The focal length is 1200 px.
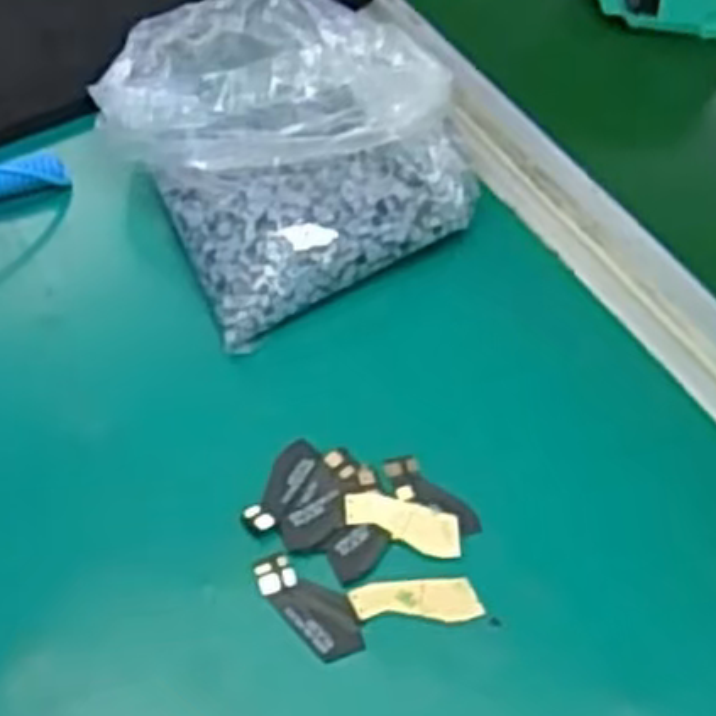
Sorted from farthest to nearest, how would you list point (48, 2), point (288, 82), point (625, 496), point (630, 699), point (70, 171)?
point (48, 2), point (70, 171), point (288, 82), point (625, 496), point (630, 699)

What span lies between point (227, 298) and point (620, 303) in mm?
141

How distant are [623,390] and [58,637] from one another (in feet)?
0.659

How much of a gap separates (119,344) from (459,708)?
17.9 cm

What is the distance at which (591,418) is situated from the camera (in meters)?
0.404

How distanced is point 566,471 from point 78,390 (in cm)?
16.7

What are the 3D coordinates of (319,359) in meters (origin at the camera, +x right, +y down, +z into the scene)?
(-0.014, 0.001, 0.418)

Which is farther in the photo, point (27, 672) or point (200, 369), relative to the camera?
point (200, 369)

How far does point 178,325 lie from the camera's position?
0.428 m

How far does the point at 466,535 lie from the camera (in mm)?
370

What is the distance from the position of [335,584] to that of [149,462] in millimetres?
77

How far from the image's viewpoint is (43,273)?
1.500ft

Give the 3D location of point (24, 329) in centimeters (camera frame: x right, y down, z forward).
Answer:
(-12.1, -1.0, 43.4)

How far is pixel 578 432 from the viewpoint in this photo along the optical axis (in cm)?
40.1

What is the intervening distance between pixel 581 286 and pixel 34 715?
0.783 feet

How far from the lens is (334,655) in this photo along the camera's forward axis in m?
0.345

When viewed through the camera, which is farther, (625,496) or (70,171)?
(70,171)

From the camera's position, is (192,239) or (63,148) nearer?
(192,239)

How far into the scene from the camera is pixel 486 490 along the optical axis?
38.3 centimetres

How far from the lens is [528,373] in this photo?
16.38 inches

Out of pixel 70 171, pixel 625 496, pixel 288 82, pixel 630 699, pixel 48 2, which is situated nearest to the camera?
pixel 630 699

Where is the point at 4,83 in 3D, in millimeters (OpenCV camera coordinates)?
(-152, -118, 513)

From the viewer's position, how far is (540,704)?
33.3 centimetres
